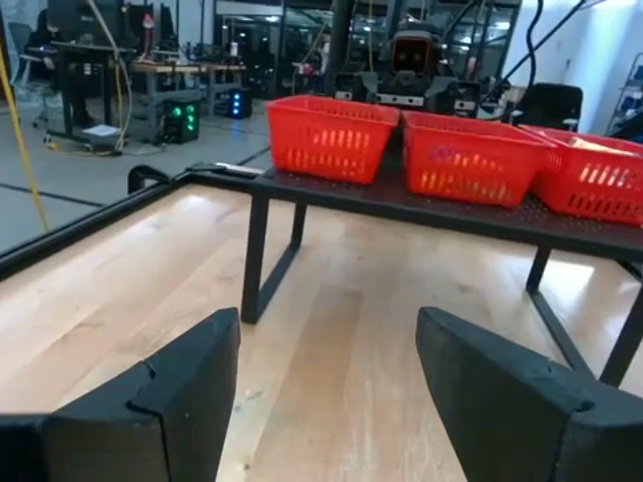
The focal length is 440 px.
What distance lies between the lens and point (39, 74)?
4.602 meters

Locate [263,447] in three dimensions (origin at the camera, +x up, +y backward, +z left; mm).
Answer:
(-134, -277, 38)

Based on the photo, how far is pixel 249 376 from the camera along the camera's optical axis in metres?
0.338

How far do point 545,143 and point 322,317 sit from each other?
245 millimetres

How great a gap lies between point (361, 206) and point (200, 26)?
19.411 feet

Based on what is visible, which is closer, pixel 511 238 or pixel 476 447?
pixel 476 447

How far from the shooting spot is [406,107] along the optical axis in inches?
21.66

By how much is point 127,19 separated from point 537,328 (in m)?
4.941

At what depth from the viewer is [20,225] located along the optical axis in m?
2.394

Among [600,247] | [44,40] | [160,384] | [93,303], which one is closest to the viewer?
[160,384]

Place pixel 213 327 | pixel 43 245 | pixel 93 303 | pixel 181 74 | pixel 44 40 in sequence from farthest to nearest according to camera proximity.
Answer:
pixel 181 74
pixel 44 40
pixel 43 245
pixel 93 303
pixel 213 327

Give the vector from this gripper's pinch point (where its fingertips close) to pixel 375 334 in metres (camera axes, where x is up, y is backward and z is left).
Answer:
(-0.069, -0.308, -0.049)

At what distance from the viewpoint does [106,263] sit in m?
0.469

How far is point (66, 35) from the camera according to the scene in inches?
150.61

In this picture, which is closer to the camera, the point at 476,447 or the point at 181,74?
the point at 476,447

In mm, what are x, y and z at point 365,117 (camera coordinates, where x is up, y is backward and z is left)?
(140, -496, -48)

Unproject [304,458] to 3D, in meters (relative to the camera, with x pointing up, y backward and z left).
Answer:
(-0.139, -0.274, 0.011)

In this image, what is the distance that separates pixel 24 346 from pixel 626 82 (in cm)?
637.3

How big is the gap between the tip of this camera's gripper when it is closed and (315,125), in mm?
281

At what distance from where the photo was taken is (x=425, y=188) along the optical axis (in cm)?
37.9

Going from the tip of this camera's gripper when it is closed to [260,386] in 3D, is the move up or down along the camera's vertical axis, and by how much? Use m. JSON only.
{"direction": "down", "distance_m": 0.092}

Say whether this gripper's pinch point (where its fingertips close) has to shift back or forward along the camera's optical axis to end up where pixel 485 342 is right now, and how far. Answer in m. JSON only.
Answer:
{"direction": "back", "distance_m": 0.025}

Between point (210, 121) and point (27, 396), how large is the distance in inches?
244.83

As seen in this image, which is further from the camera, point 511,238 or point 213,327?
point 511,238

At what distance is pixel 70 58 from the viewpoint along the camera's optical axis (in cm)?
390.6

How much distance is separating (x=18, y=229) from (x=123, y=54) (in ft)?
8.586

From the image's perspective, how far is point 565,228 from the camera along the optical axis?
0.347 metres
